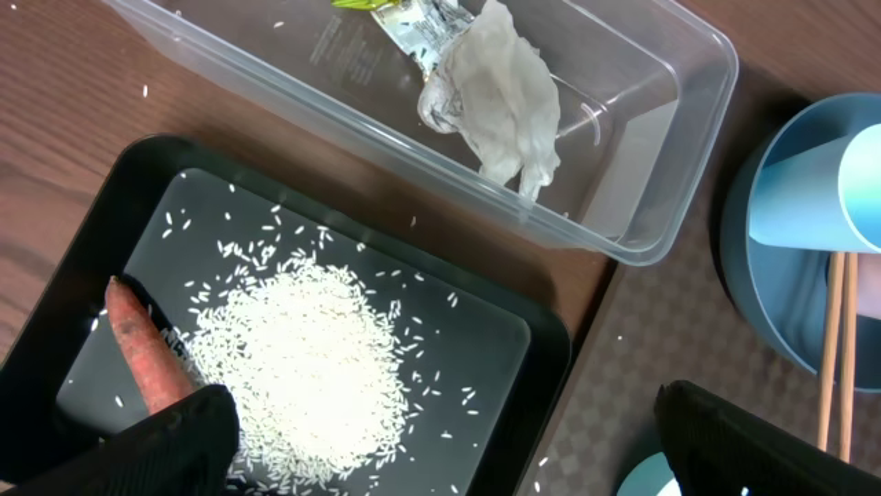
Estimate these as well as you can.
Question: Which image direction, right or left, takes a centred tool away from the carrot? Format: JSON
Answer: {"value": "right"}

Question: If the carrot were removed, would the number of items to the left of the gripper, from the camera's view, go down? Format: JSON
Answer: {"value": "yes"}

